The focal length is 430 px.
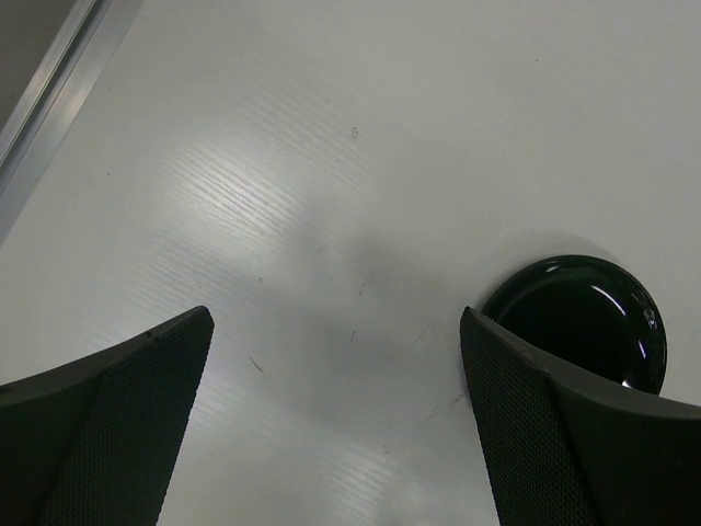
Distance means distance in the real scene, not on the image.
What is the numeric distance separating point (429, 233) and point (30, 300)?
263 mm

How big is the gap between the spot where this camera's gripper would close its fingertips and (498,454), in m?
0.07

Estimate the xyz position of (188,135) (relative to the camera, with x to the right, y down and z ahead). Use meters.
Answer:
(-0.103, -0.084, 0.274)

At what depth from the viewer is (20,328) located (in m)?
0.27

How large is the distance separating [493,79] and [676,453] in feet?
0.96

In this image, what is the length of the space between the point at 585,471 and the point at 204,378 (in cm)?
26.0

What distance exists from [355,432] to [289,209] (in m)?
0.16

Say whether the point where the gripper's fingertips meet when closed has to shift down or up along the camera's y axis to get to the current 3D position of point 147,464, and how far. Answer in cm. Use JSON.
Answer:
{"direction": "down", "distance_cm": 3.1}

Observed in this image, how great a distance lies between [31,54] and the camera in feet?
0.85

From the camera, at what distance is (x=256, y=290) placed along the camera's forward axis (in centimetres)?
28.6

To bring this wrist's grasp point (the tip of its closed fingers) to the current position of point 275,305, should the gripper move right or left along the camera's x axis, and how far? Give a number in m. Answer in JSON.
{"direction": "left", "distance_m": 0.044}

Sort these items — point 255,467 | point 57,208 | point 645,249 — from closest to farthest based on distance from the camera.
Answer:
1. point 57,208
2. point 255,467
3. point 645,249

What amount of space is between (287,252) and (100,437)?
0.681 feet

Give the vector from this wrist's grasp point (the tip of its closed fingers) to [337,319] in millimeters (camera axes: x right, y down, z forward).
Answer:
(-3, 19, 144)

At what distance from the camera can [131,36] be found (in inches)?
10.49

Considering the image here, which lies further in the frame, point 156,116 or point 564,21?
point 564,21

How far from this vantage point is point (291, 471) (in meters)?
0.30

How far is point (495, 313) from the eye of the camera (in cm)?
29.0

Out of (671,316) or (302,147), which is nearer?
(302,147)

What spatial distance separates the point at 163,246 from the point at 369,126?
156 mm

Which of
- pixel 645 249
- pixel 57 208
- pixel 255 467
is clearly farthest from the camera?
pixel 645 249

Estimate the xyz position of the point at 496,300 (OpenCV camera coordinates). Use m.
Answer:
(0.098, 0.023, 0.289)

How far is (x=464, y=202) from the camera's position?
11.70 inches

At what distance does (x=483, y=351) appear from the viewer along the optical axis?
11.9 cm

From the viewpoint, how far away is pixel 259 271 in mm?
285

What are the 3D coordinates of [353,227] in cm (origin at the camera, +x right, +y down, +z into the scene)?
(0.2, -2.7, 29.0)

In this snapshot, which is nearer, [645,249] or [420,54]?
[420,54]
